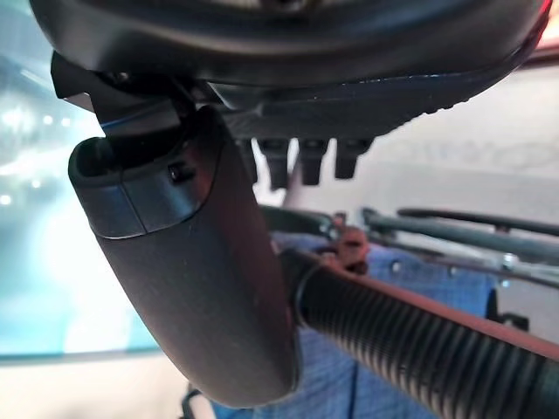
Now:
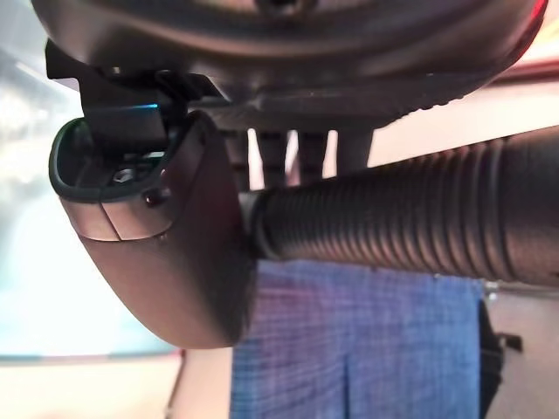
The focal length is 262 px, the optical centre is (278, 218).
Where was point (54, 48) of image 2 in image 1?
on the gripper
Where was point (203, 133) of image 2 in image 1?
on the gripper
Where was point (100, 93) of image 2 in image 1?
on the gripper
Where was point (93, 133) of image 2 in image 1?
on the gripper
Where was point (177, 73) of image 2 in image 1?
on the gripper
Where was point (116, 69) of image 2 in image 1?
on the gripper
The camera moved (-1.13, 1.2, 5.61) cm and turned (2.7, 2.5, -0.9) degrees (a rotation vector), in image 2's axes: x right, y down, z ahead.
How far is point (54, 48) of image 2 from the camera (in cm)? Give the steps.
Same point in image 1: it moves with the camera, so can't triangulate
Estimated depth ≈ 4.7 cm
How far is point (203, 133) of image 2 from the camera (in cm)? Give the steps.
Same point in image 1: it moves with the camera, so can't triangulate
Estimated depth ≈ 6.0 cm
